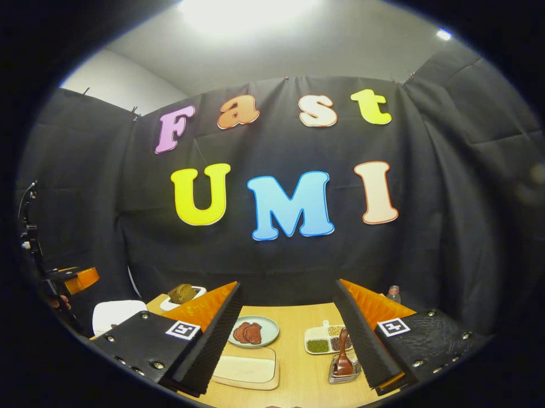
Input: what is distance of the toaster at x=168, y=305 to the camera
Measure in centimeters. Digits only.
Output: 44.4
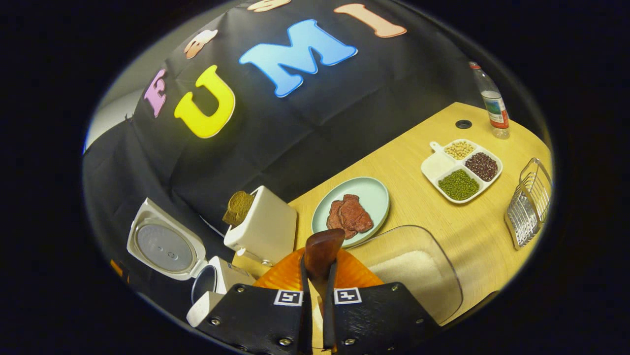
Input: what is distance of the wooden spoon at x=321, y=252 to the camera
Measure in centimeters. Digits only.
Output: 9.4
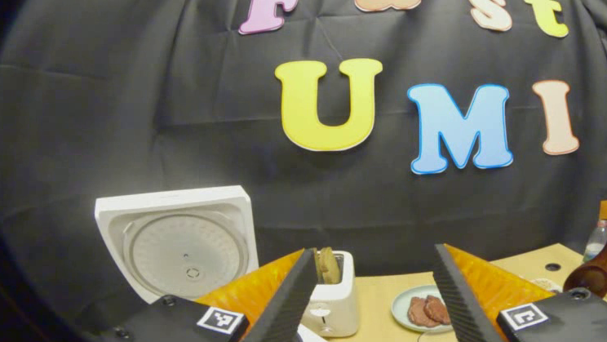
Input: what is distance of the white toaster at x=333, y=304 to the camera
Measure in centimeters. Digits only.
Output: 46.7
